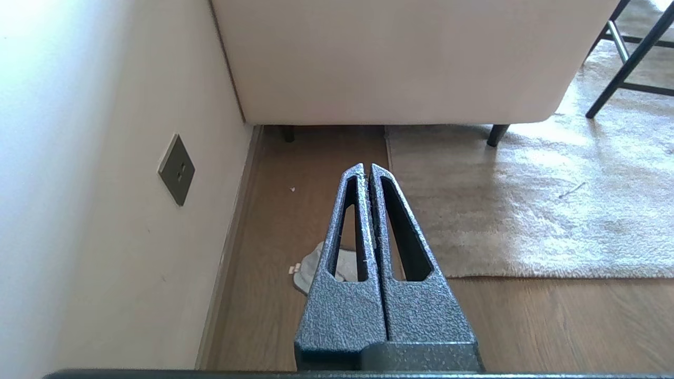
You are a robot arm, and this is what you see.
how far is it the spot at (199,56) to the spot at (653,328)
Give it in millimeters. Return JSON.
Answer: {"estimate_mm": 1084}
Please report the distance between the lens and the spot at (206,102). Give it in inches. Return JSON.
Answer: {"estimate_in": 26.3}
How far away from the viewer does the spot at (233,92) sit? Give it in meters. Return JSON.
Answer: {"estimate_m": 0.838}
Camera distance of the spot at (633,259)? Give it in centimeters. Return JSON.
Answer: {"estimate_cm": 82.5}
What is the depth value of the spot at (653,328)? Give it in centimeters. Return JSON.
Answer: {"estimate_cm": 73.3}
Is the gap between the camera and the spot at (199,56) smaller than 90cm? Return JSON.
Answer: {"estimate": true}
